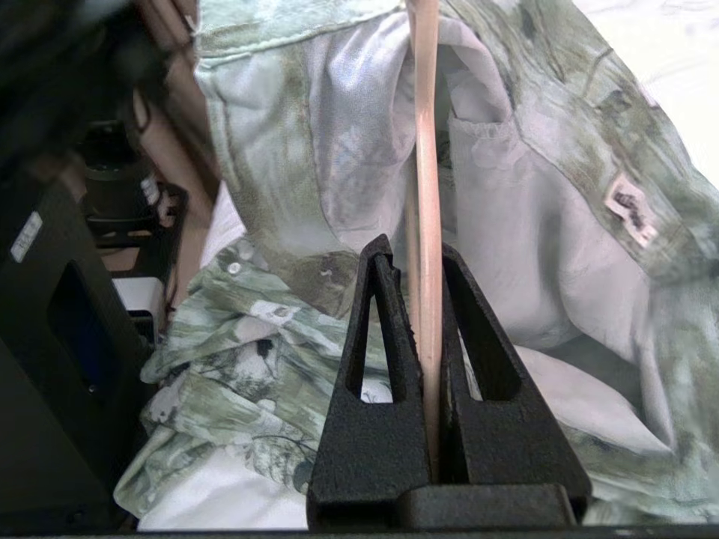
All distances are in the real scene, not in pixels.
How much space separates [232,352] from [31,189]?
0.627 ft

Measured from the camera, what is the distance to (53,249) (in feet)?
1.104

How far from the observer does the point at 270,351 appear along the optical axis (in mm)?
400

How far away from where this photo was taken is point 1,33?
0.215 metres

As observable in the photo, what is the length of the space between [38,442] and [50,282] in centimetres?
11.5

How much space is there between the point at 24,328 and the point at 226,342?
0.150 metres

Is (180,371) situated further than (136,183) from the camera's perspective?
No

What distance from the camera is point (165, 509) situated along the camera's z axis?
0.363m

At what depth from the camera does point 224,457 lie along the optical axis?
1.199 ft

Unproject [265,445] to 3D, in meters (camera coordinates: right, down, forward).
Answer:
(-0.065, 0.121, 0.327)

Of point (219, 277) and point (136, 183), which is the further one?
point (136, 183)

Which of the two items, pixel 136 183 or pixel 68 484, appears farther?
pixel 136 183

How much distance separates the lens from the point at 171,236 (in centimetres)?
67.8

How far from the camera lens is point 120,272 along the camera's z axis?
60.6 centimetres

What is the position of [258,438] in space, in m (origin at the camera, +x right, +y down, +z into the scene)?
(-0.071, 0.117, 0.332)

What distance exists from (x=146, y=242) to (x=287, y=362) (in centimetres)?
37.6

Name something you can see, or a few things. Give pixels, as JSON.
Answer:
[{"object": "hanger", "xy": [423, 187]}, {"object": "shirt", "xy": [568, 187]}]

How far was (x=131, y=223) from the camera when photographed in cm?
67.0
